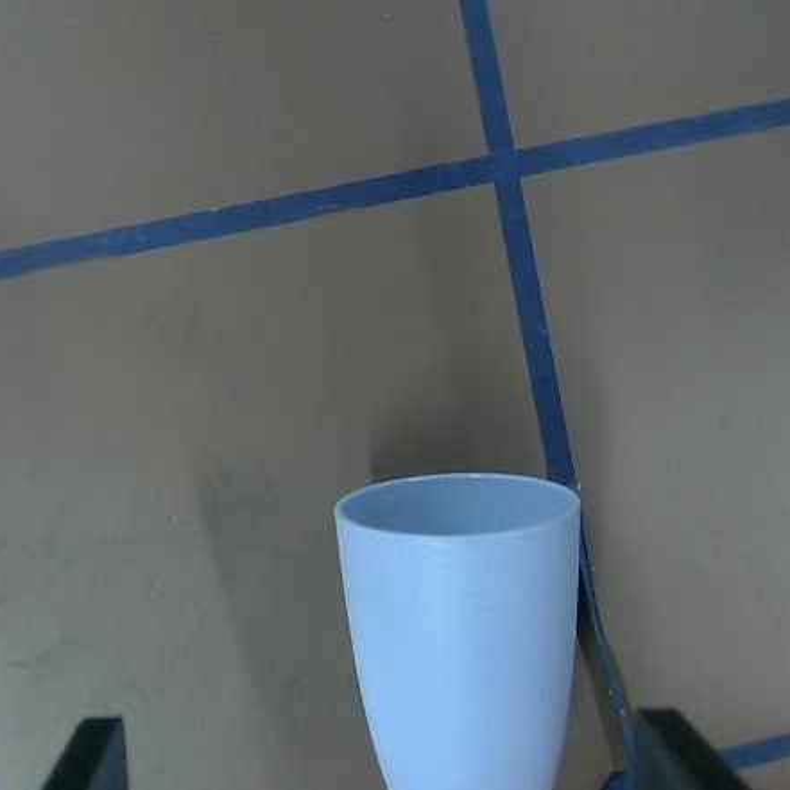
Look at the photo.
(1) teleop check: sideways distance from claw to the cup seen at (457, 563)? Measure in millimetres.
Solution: Right 29 millimetres
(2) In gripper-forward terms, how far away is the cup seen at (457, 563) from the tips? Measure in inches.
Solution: 3.0 inches
